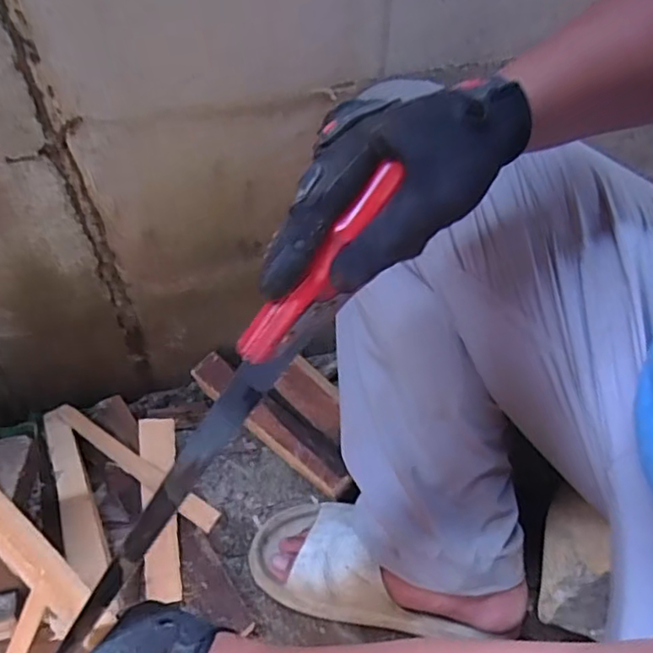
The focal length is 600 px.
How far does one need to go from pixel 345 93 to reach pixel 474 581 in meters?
0.475

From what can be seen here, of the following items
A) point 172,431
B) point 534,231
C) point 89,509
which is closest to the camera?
point 534,231

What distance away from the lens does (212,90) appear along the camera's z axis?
53.7 cm

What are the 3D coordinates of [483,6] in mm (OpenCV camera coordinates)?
(144, -293, 546)

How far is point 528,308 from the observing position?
0.471 m

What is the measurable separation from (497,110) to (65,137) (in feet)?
1.294

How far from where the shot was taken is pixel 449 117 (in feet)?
1.065

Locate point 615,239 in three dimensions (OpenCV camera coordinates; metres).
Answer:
(0.224, -0.068, 0.462)

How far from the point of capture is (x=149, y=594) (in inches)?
25.12

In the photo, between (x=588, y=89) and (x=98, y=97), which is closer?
(x=588, y=89)

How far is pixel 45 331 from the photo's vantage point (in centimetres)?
69.0

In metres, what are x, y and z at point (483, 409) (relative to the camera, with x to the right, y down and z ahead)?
(0.143, 0.076, 0.544)

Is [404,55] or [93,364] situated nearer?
[404,55]

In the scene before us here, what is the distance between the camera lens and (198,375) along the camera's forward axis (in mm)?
759

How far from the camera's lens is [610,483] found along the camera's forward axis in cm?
41.3

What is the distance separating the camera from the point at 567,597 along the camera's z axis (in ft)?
1.821

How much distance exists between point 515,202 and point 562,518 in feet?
1.040

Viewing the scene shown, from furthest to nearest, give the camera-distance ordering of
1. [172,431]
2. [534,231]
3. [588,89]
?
[172,431], [534,231], [588,89]

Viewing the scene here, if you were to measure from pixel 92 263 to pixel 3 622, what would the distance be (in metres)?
0.347

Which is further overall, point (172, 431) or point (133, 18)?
point (172, 431)

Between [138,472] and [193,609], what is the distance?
0.530 feet

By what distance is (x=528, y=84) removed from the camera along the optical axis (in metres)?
0.365

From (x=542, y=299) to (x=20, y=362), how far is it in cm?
59.7
